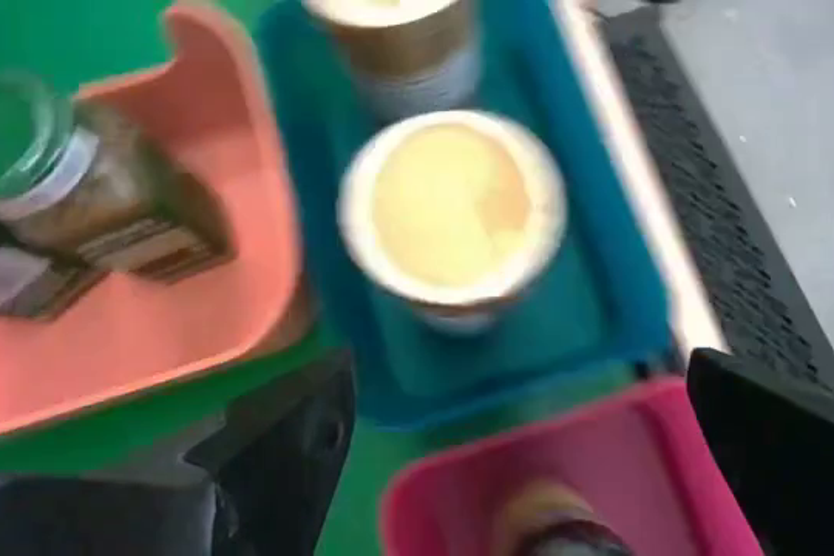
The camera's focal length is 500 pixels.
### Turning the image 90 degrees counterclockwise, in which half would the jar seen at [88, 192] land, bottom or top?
Bottom.

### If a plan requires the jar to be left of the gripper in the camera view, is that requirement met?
Yes.

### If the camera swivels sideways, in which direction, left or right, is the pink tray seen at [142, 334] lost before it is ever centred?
Right.

